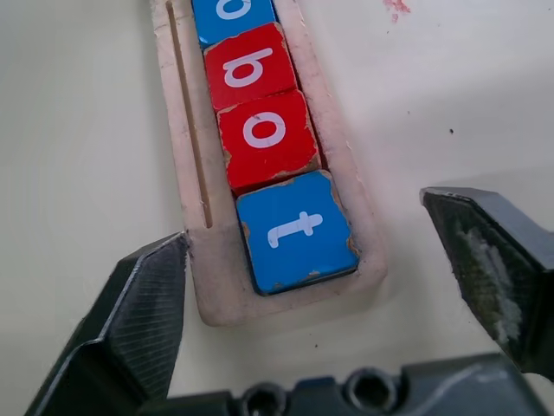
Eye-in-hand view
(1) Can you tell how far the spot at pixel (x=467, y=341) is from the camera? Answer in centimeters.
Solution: 9.6 cm
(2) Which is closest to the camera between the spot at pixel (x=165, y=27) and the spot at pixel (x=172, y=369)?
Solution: The spot at pixel (x=172, y=369)
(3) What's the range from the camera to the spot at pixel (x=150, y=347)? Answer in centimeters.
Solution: 7.3 cm
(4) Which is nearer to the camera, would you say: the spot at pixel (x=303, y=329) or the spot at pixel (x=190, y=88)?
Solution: The spot at pixel (x=303, y=329)
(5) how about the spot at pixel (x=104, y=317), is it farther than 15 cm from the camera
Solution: No
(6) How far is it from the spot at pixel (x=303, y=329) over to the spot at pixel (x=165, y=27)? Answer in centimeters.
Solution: 12.7 cm
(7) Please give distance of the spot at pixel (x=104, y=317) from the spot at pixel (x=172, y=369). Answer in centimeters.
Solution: 2.5 cm
